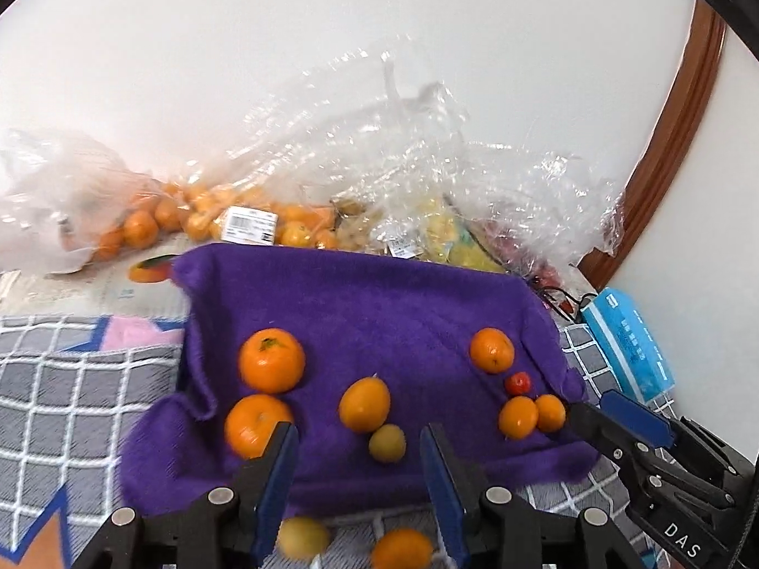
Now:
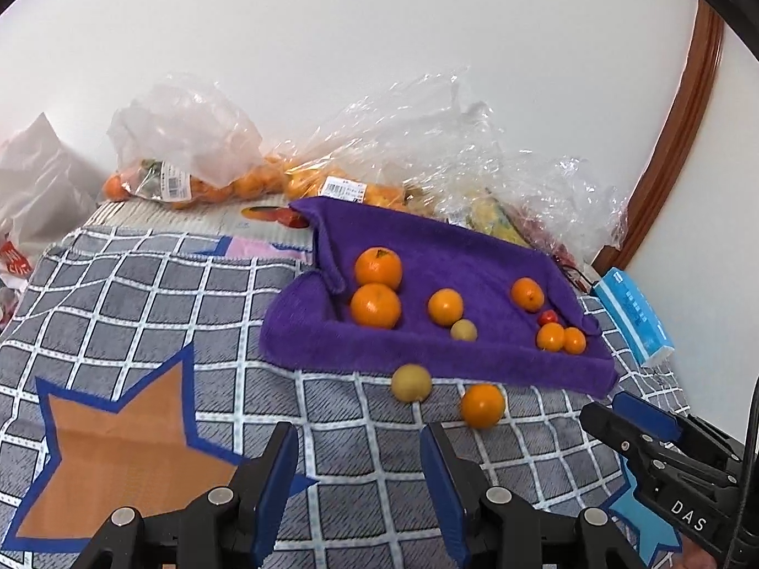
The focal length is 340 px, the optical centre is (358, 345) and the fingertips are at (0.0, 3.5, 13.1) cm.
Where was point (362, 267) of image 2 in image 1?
[248, 363]
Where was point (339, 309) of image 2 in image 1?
[212, 438]
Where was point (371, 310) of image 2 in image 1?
[248, 440]
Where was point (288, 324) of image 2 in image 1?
[140, 480]
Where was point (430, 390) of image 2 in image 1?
[333, 535]
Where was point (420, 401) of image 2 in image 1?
[321, 551]
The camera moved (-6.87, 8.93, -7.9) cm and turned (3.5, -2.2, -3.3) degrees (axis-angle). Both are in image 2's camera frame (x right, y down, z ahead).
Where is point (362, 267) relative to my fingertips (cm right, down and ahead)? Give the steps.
Same point in image 1: (248, 363)
Lens distortion: small
With the camera's turn undone = (248, 363) rotated by (-3.5, 2.2, 3.3) degrees = (260, 378)
Shift in y = 378 − 267 = 111 px
Pixels from centre = 378 − 345 = 33 px
Depth = (focal length × move down − pixels from centre × move ahead) / shift = (340 × 8.93 − 33 × (-7.9)) / 111 = (3036.2 − (-260.7)) / 111 = 3296.9 / 111 = 29.7 cm
Right of the camera = (x − centre x) × depth / focal length = (362 − 358) × 29.7 / 340 = 0.3 cm
Down from the camera = (y − centre y) × depth / focal length = (267 − 345) × 29.7 / 340 = -6.8 cm
Offset = (right, down, depth) − fingertips = (0.3, -6.8, 29.7) − (0.0, 3.5, 13.1) = (0.3, -10.3, 16.6) cm
Between the fingers? no
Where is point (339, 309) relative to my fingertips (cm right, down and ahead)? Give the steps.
Same point in image 1: (212, 438)
Lens distortion: noticeable, but triangulation still works here
With the camera's turn undone = (212, 438) rotated by (-3.5, 2.2, 3.3) degrees = (219, 451)
Shift in y = 451 − 309 = 142 px
Pixels from centre = 451 − 345 = 106 px
Depth = (focal length × move down − pixels from centre × move ahead) / shift = (340 × 8.93 − 106 × (-7.9)) / 142 = (3036.2 − (-837.4)) / 142 = 3873.6 / 142 = 27.3 cm
Right of the camera = (x − centre x) × depth / focal length = (339 − 358) × 27.3 / 340 = -1.5 cm
Down from the camera = (y − centre y) × depth / focal length = (309 − 345) × 27.3 / 340 = -2.9 cm
Offset = (right, down, depth) − fingertips = (-1.5, -2.9, 27.3) − (0.0, 3.5, 13.1) = (-1.5, -6.4, 14.2) cm
Between the fingers? no
